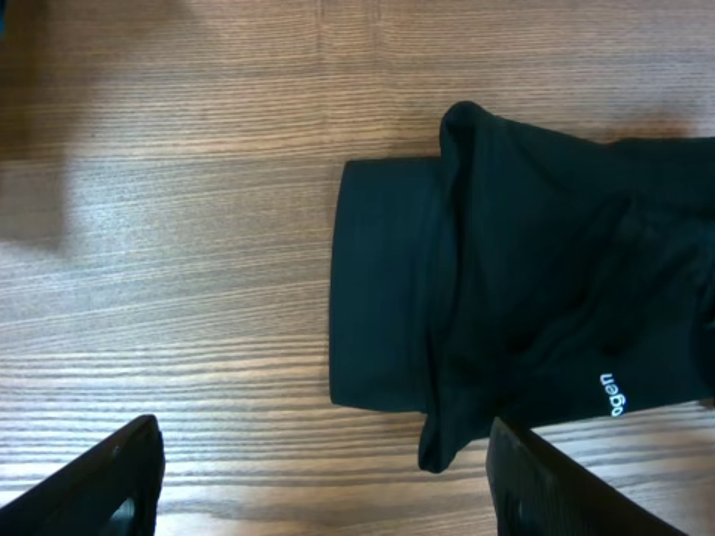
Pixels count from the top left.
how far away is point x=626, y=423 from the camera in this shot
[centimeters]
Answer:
38.2
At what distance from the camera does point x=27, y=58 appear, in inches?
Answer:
10.9
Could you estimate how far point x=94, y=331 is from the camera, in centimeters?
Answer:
30.7
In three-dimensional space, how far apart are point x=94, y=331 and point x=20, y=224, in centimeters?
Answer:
8.1
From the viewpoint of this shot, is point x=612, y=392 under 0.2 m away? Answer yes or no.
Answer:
No.
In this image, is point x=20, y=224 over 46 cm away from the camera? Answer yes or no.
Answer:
No.
